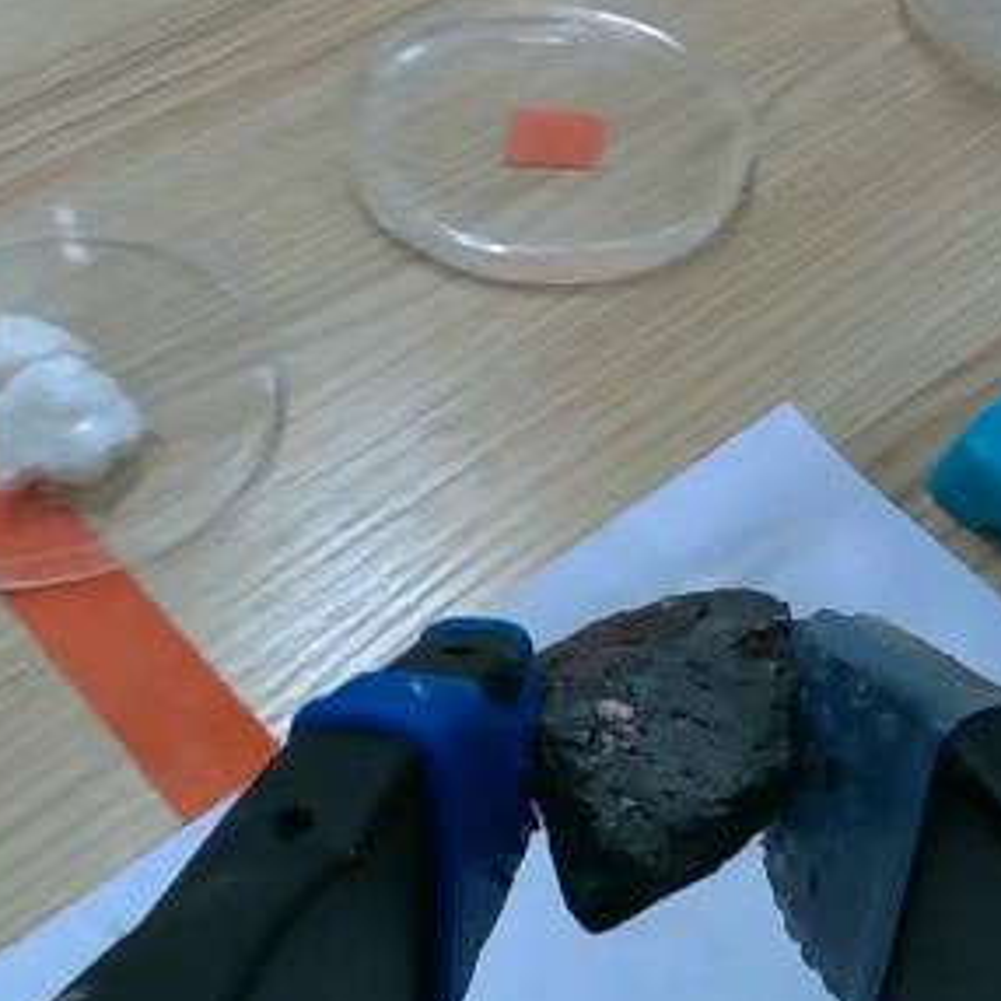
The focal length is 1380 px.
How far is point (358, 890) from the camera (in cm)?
9.4
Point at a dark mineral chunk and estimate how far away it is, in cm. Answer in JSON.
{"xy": [670, 754], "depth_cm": 11.7}
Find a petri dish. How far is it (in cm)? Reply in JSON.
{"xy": [453, 82], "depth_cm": 32.1}
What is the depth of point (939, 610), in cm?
24.5
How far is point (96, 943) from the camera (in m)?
0.206
